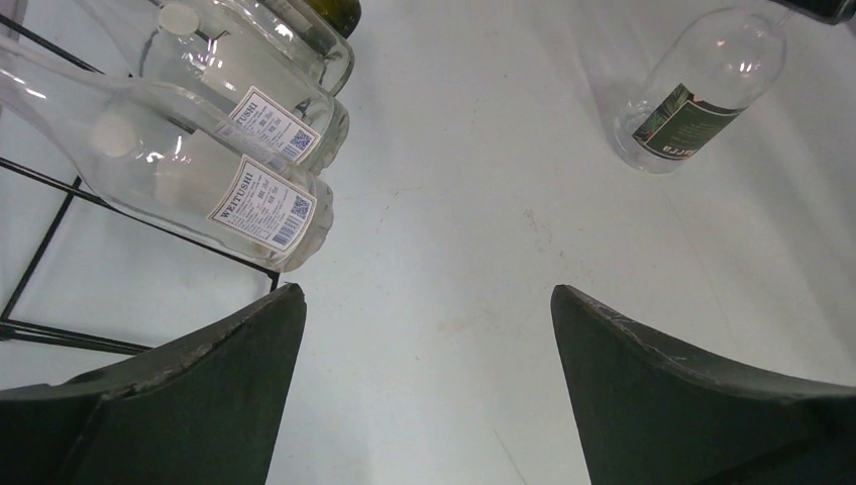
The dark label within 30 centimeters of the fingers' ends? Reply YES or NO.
NO
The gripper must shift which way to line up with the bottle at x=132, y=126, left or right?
Left
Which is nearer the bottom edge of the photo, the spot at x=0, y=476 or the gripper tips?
The spot at x=0, y=476
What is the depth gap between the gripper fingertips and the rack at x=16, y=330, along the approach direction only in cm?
8.2 centimeters
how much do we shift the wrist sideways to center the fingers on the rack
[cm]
32.4 centimeters to the left
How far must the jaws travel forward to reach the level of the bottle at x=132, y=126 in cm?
13.6 centimeters
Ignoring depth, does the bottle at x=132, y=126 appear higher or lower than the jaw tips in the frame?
Higher
